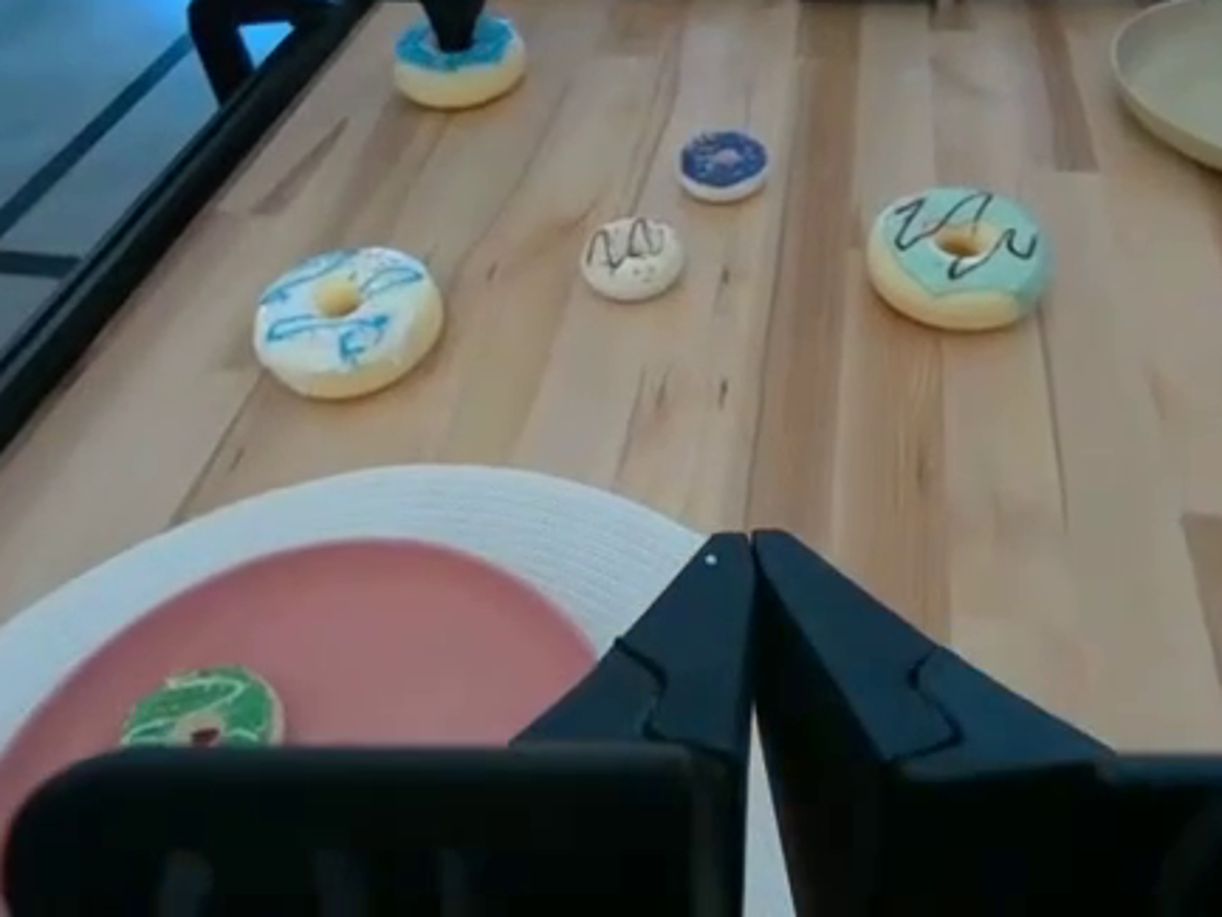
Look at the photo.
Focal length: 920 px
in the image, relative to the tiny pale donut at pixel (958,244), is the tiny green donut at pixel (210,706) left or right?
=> left
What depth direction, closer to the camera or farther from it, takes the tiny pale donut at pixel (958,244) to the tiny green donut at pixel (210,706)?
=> closer
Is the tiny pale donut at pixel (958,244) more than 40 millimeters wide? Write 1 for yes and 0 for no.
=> 1
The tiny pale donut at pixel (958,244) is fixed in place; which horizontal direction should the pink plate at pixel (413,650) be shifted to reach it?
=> right
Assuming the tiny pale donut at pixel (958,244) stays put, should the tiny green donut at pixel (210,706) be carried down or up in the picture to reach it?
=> up
